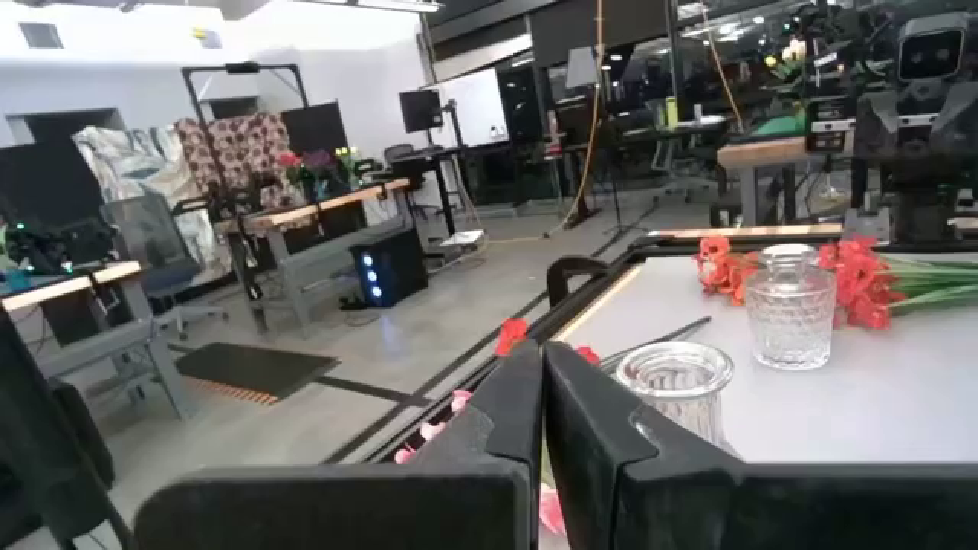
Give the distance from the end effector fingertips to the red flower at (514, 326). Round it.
40 centimetres
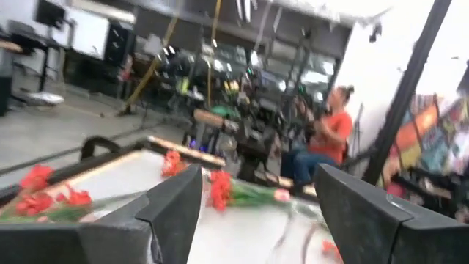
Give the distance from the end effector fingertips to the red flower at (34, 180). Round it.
43 centimetres
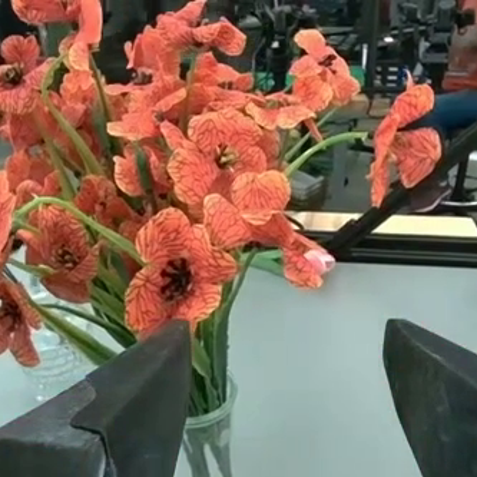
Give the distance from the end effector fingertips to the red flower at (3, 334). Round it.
10 centimetres
